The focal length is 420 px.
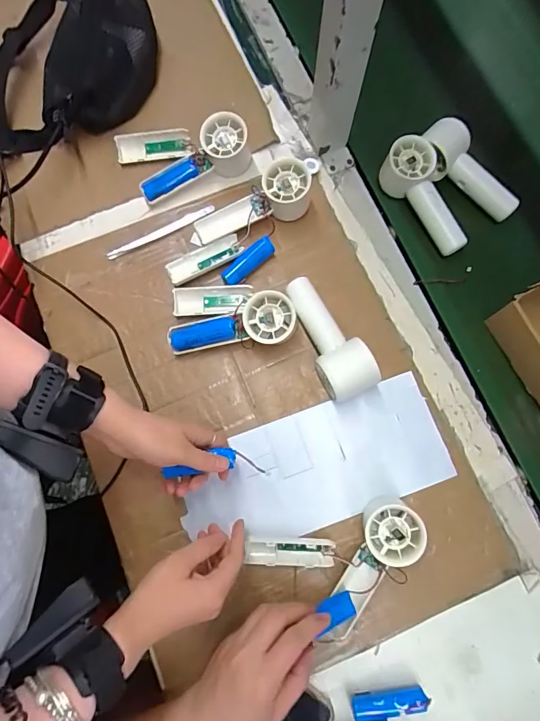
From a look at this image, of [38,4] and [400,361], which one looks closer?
[400,361]

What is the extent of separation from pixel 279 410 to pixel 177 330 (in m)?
0.151

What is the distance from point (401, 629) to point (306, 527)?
5.51 inches

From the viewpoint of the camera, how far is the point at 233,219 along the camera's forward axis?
20.58 inches

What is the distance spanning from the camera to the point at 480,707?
0.427 metres

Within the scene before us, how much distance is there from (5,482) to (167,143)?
442 millimetres

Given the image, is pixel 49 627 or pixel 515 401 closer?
pixel 49 627

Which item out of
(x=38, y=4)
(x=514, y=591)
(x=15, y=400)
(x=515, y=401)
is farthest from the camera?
(x=38, y=4)

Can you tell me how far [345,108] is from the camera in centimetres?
51.0

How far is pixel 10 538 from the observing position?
12.41 inches

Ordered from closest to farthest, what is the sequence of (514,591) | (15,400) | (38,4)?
(15,400)
(514,591)
(38,4)

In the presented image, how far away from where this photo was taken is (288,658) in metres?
0.360

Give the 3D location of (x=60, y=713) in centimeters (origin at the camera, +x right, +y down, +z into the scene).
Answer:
(-14.3, 24.2, 28.7)

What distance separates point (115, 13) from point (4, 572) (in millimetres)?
665

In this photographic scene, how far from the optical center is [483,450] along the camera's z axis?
48.0cm

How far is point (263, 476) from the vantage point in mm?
473

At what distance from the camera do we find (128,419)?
14.71 inches

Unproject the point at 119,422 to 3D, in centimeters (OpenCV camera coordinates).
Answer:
(-13.2, 5.4, 36.9)

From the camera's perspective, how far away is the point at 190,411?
19.35 inches

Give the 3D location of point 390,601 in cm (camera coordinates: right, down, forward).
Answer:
(12.8, 25.6, 44.7)

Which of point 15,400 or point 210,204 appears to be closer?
point 15,400

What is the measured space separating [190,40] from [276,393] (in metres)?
0.523

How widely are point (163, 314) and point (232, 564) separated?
28.6cm
